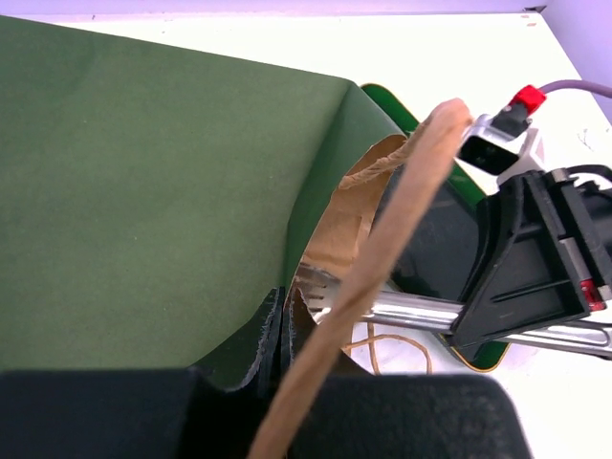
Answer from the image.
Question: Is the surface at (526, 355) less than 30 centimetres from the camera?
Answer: no

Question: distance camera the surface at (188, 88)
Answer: I'd estimate 19.7 centimetres.

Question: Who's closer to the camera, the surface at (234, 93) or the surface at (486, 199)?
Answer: The surface at (234, 93) is nearer the lens.

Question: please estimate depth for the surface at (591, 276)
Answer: Close to 22.6 centimetres.

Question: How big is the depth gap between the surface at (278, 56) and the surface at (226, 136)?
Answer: About 24.3 centimetres.

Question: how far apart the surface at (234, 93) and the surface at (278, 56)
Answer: My estimate is 27.9 centimetres.

